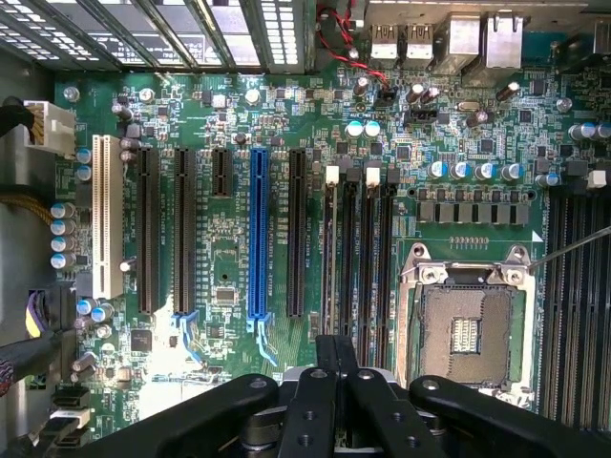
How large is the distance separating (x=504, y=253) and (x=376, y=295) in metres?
0.075

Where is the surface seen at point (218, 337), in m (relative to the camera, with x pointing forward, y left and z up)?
(0.211, 0.049, -0.059)

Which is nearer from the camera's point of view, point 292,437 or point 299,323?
point 292,437

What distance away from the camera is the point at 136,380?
21.3 centimetres

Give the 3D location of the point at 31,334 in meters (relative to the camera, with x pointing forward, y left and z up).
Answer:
(0.175, 0.129, -0.048)

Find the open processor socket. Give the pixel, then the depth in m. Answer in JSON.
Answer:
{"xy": [466, 330], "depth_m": 0.208}

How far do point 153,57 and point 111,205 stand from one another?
0.259ft

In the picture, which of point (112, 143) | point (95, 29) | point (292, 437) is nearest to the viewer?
point (292, 437)

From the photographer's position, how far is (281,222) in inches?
8.19

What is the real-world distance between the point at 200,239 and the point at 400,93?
0.446 feet

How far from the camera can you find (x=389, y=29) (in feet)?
0.610

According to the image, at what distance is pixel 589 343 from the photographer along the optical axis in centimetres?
20.8

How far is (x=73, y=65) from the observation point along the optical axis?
19.8 centimetres

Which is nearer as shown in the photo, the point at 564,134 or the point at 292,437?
the point at 292,437

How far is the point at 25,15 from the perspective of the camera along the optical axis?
0.491 ft

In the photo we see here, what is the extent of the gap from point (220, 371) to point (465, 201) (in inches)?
6.56

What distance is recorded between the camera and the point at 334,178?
0.189 metres

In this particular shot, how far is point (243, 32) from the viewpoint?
164 millimetres
